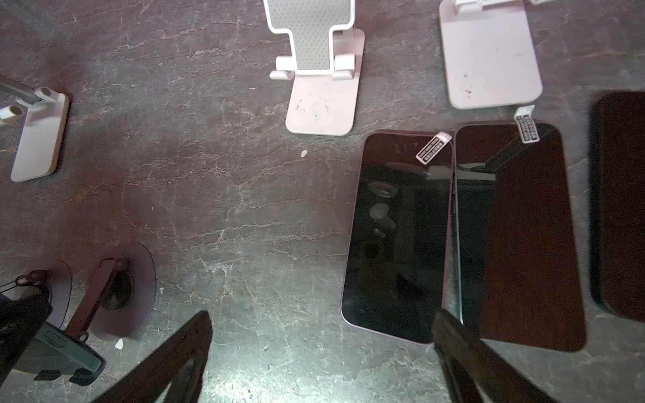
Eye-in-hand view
Q1. Which way, left or right, should the pink-rimmed phone at x=398, y=237 be dragged across the image to reach the pale-rimmed phone at x=520, y=237?
A1. right

Q2. Would the fingertips end up short of the pale-rimmed phone at x=520, y=237 if the gripper moved forward exactly 4cm?
A2. yes

